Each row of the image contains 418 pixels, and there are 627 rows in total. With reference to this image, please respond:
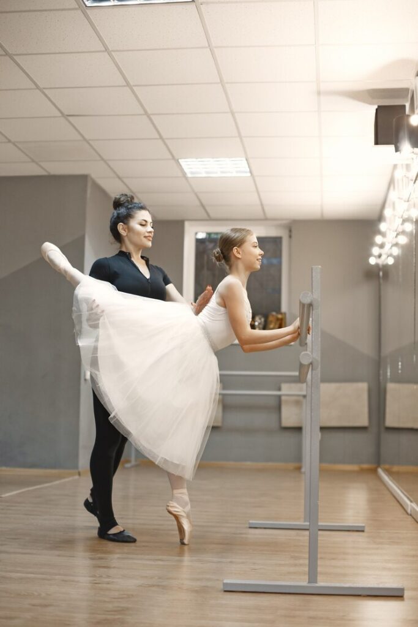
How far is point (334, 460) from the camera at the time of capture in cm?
732

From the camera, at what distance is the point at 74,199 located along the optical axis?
6.38m

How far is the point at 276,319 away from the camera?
757 centimetres

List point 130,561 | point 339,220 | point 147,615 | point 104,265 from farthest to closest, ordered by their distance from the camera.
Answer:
1. point 339,220
2. point 104,265
3. point 130,561
4. point 147,615

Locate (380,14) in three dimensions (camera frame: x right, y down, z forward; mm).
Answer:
(831, -1444, 3568)

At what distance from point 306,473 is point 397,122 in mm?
2103

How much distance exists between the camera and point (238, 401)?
24.4 feet

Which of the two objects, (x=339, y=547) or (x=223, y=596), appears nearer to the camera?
(x=223, y=596)

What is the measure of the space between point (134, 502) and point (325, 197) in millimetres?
3591

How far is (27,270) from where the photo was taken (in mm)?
6316

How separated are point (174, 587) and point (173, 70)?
302 cm

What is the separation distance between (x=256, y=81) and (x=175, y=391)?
234cm

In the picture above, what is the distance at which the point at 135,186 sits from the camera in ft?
22.0

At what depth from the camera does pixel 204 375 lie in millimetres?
2875

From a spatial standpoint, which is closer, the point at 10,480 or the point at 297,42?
the point at 297,42

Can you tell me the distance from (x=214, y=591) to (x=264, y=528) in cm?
136

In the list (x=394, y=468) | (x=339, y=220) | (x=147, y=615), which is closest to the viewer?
(x=147, y=615)

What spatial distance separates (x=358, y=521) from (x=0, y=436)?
3.40m

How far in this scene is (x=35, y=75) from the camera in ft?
14.4

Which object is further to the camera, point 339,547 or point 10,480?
point 10,480

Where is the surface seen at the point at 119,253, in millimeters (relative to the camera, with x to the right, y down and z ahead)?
(-387, -261, 3201)

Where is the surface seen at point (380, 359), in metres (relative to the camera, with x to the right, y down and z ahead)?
(1.68, 0.45, 7.25)

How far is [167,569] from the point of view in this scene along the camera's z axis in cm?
252
